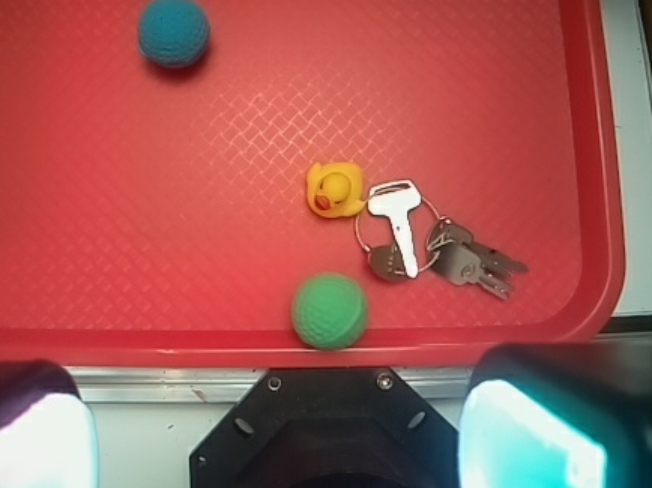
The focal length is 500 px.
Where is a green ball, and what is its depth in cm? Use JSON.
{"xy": [328, 310], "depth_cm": 25.9}
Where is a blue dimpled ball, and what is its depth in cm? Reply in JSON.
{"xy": [175, 30], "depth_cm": 27.5}
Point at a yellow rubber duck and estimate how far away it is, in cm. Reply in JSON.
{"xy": [332, 191], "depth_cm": 26.8}
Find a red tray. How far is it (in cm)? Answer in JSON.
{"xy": [104, 281], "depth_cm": 29.4}
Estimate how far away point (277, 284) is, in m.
0.290
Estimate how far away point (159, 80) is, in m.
0.302
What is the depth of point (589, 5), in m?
0.279
